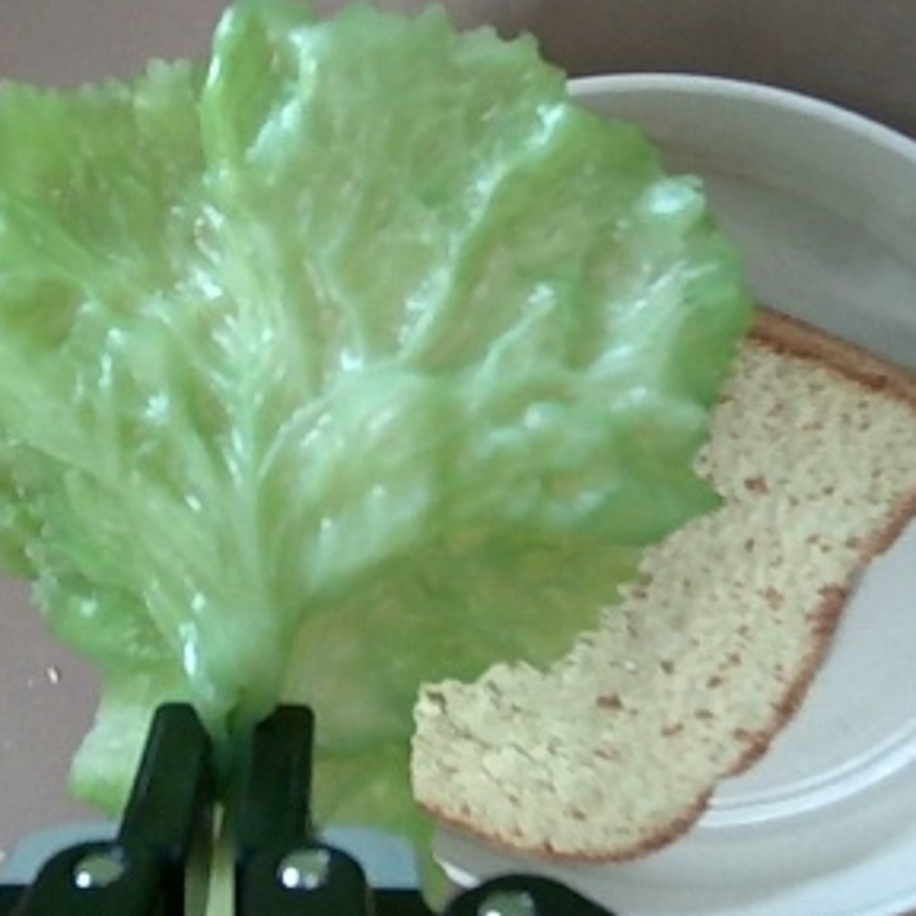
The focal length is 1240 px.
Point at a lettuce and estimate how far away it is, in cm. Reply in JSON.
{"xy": [335, 335], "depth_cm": 14.8}
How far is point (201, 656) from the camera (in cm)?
14.4
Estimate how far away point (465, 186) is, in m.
0.15
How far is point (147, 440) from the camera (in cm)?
14.5
